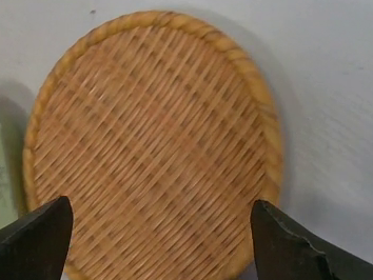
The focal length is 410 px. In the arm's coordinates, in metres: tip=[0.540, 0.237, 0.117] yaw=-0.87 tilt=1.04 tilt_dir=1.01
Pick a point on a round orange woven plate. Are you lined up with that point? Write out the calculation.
Round orange woven plate: at (152, 144)
Going straight down, the gripper lands at: (234, 203)
Gap right in the image ~ -0.052 m
Gap up in the image ~ 0.035 m
Image right, in the arm's axes = (cos(yaw), sin(yaw)) = (cos(-0.87), sin(-0.87)) = (0.645, -0.764)
Image up, in the arm's axes = (-sin(yaw), cos(yaw)) = (0.764, 0.645)
Move = gap right * image right + gap up * image up = -0.052 * (0.645, -0.764) + 0.035 * (0.764, 0.645) = (-0.007, 0.062) m
New position = tip + move = (0.540, 0.237) + (-0.007, 0.062) = (0.533, 0.299) m
Length of the move = sqrt((-0.007)**2 + 0.062**2) = 0.062 m
Lined up (within 0.02 m)? 0.062 >= 0.02, so no
